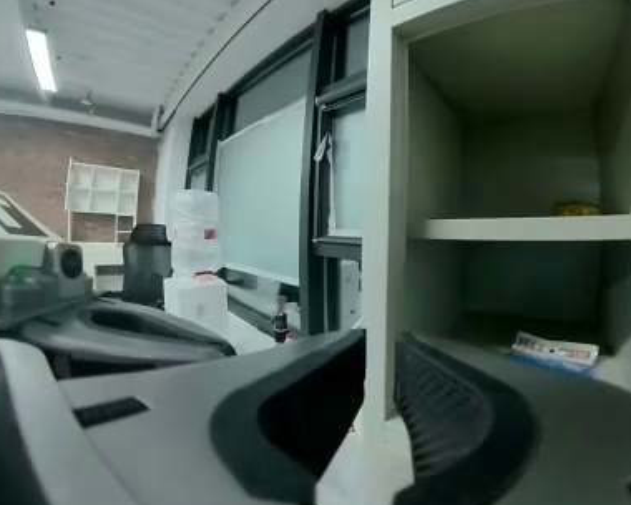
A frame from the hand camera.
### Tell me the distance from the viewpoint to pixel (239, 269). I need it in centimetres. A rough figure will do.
226

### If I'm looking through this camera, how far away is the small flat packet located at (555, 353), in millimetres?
253

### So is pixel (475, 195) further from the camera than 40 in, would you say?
no

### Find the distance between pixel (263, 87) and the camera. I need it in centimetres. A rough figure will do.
203

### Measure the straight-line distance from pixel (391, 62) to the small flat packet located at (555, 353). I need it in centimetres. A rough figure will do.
44

